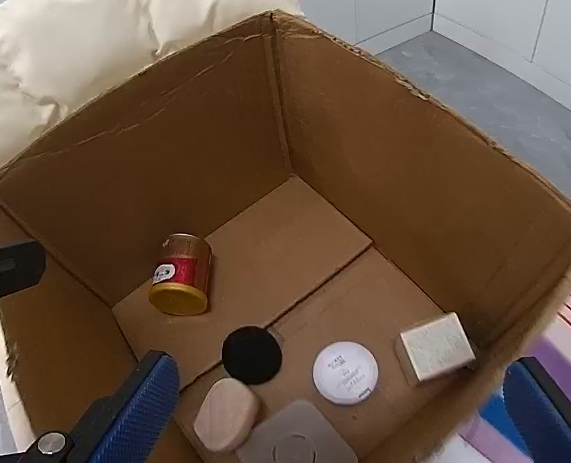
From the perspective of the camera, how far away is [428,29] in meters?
1.36

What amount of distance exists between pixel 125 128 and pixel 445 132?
0.24 metres

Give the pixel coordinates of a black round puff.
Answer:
[251, 352]

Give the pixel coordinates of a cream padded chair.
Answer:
[82,21]

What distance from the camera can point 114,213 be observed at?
35.5cm

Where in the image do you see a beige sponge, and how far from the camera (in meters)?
(224, 414), 0.317 meters

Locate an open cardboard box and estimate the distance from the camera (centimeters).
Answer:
[484,195], 23.4 centimeters

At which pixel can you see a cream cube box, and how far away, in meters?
(435, 346), 0.305 meters

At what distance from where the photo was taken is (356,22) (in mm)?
1168

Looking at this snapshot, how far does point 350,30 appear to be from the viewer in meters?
1.18

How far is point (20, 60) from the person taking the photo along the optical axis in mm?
362

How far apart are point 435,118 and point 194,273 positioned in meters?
0.25

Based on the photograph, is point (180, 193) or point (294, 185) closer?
point (180, 193)

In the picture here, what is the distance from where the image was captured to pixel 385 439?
1.045ft

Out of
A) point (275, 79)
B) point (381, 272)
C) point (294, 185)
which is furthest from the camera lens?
point (294, 185)

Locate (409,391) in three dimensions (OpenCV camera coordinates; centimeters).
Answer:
(10.8, 14.4, 33.8)

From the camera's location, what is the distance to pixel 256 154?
42.5 cm

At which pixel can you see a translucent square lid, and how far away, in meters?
[297,454], 0.301 meters

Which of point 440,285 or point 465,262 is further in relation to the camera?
point 440,285

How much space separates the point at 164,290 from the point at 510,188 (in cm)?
29.6

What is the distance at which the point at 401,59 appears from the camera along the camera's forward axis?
4.207 ft

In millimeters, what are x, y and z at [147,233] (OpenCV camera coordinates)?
(-138, 1, 398)

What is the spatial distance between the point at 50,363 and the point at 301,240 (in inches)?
11.15
